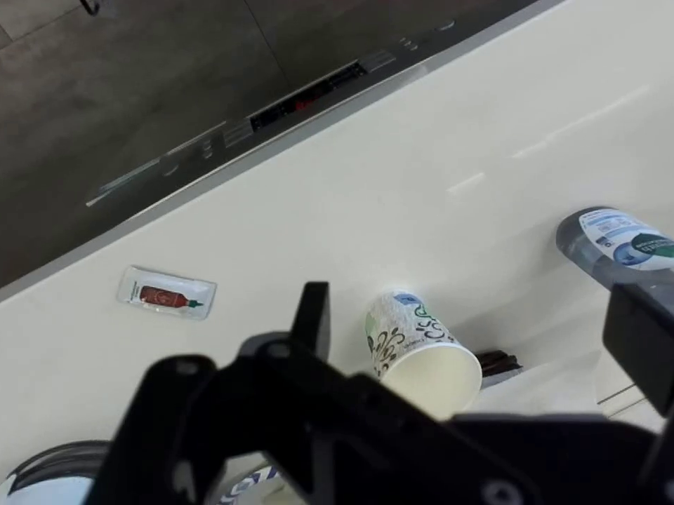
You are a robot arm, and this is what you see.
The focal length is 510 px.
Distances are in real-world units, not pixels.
Operator: how far the spot at 215,118 from the spot at 215,34
Robot: 17.0cm
Operator: What's the depth to the spot at 215,118?
Robot: 114.1cm
Operator: How far back from the lens is the spot at 314,41?
Robot: 110.3cm
Operator: If I drew a straight line from the spot at 57,121 to the spot at 364,83, how long would it be?
Robot: 89.4cm
